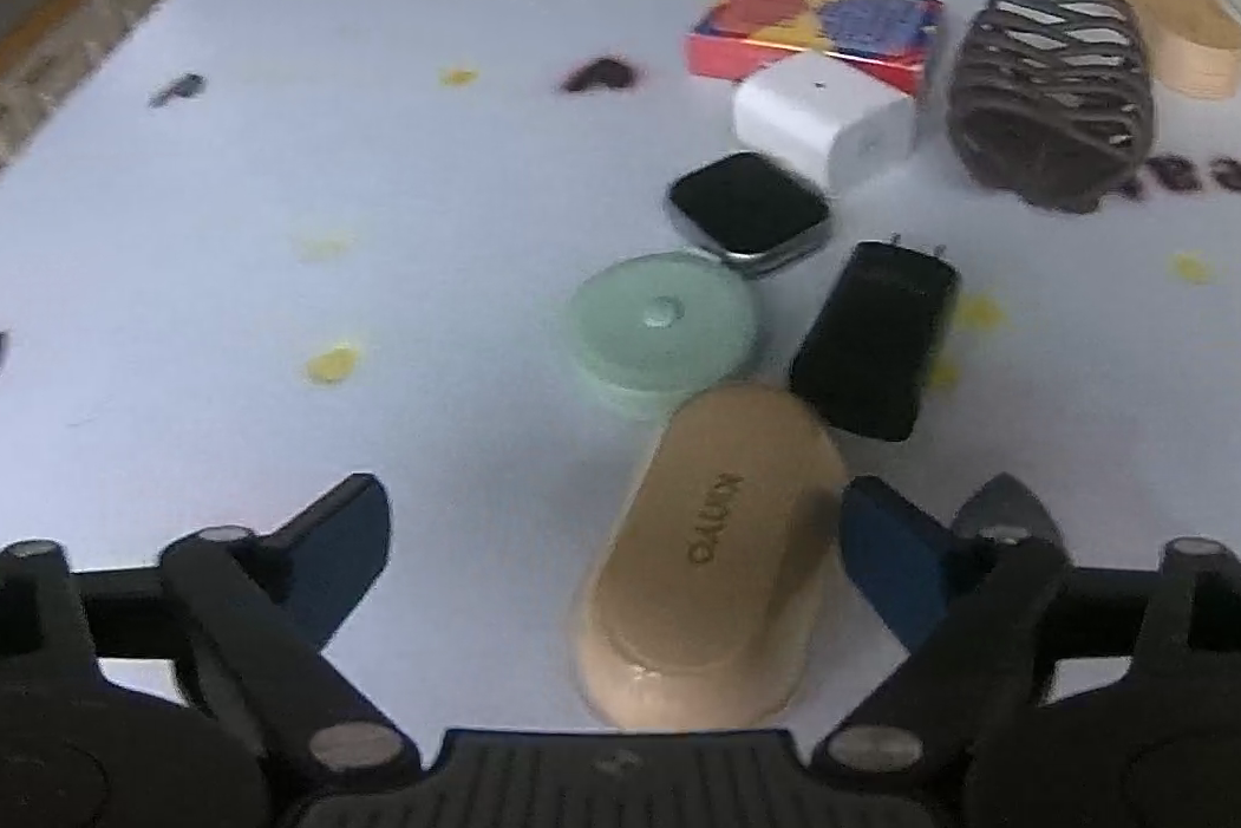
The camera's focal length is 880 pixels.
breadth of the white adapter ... 5.7 cm
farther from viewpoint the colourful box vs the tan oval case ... the colourful box
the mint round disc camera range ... 21.8 cm
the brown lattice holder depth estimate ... 22.6 cm
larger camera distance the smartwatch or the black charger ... the smartwatch
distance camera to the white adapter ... 25.6 cm
